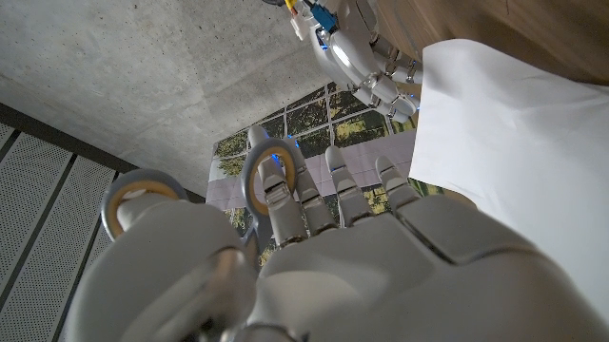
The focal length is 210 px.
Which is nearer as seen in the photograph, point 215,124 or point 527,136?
point 527,136

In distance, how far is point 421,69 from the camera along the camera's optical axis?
30.0cm

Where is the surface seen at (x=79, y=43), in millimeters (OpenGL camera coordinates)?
(-785, 436, -757)

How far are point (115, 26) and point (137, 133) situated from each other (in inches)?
21.06

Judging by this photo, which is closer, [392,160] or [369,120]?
[392,160]

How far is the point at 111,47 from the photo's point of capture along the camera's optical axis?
78.0 centimetres

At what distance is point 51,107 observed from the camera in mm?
965

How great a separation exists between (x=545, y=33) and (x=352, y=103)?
2.192 feet

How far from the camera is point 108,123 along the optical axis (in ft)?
3.46

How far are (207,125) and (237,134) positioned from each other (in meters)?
0.20

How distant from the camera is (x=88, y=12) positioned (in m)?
0.69

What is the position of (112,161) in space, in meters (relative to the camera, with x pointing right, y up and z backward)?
(-1.092, 0.076, -1.239)

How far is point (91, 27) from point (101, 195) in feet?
2.65

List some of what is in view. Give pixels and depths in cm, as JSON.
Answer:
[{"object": "paper", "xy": [503, 123], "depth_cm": 22.2}]

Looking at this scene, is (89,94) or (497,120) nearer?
(497,120)

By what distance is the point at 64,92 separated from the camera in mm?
906

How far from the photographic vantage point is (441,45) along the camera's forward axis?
0.23 m

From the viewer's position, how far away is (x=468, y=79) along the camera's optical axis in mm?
232
